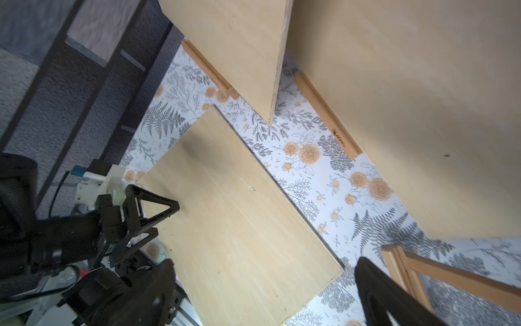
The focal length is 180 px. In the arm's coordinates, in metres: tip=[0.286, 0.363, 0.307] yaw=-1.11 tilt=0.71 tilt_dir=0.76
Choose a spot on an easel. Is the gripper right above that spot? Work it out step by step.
Easel: pixel (422, 271)
Where the gripper would land: (299, 222)
Offset right in the picture ≈ 0.176 m
Offset up in the picture ≈ -0.053 m
Picture right, in the arm's axes = (cos(yaw), sin(yaw)) = (cos(-1.11), sin(-1.11)) = (0.445, -0.896)
Picture up, in the arm's axes = (-sin(yaw), cos(yaw)) = (0.896, 0.445)
Move = offset right × picture right + offset up × picture up = 0.176 × (0.445, -0.896) + (-0.053) × (0.896, 0.445) = (0.031, -0.181) m
Target = tip + move = (0.286, 0.363) + (0.031, -0.181) = (0.317, 0.182) m
Distance to move = √(0.031² + (-0.181)²) = 0.184 m
Lined up (within 0.02 m)? 0.184 ≥ 0.02, so no
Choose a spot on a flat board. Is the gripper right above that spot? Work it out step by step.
Flat board: pixel (239, 225)
Where the gripper would land: (299, 222)
Offset right in the picture ≈ -0.131 m
Offset up in the picture ≈ -0.011 m
Picture right, in the arm's axes = (cos(yaw), sin(yaw)) = (cos(-1.11), sin(-1.11)) = (0.445, -0.896)
Picture up, in the arm's axes = (-sin(yaw), cos(yaw)) = (0.896, 0.445)
Move = offset right × picture right + offset up × picture up = -0.131 × (0.445, -0.896) + (-0.011) × (0.896, 0.445) = (-0.068, 0.112) m
Target = tip + move = (0.286, 0.363) + (-0.068, 0.112) = (0.218, 0.475) m
Distance to move = √((-0.068)² + 0.112²) = 0.131 m
Lined up (within 0.02 m)? 0.131 ≥ 0.02, so no
